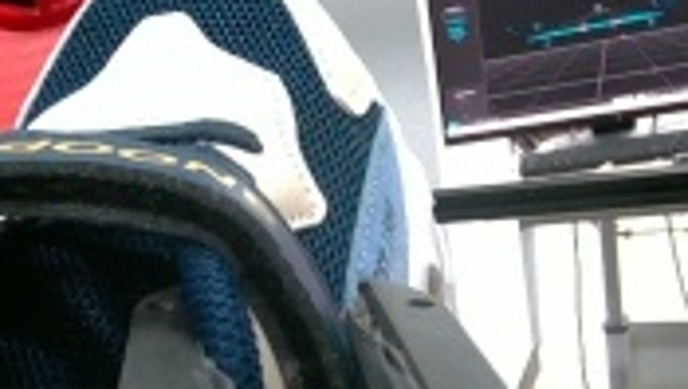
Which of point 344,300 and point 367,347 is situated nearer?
point 367,347

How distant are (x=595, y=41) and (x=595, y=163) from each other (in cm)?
26.0

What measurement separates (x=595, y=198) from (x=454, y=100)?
25.74 inches

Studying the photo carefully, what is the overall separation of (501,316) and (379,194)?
2.015 meters

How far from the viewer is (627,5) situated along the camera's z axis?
1.619m

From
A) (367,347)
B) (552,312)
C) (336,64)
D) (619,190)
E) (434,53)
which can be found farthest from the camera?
(552,312)

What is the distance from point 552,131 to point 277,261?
1647 millimetres

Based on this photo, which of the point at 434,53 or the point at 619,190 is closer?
the point at 619,190

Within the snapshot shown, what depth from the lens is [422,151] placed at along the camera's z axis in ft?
5.698

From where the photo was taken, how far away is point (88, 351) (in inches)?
4.25

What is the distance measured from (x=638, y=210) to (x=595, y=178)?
0.061 m

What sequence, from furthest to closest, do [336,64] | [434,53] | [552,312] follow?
1. [552,312]
2. [434,53]
3. [336,64]

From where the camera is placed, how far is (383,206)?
0.143 meters

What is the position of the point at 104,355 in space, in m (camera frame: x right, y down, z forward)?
(-0.031, 0.021, 0.108)

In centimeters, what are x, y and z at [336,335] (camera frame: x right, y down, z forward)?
(-0.1, 1.6, 9.4)

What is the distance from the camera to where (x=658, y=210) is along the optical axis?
106.2 centimetres

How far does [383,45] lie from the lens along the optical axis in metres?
1.709

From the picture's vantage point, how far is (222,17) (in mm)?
170

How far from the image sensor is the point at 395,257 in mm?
141

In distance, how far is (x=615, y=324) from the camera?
1.706 m

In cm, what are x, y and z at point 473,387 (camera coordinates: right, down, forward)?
(1.2, 1.8, 8.1)

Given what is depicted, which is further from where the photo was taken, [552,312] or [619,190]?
[552,312]

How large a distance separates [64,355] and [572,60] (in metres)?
1.622
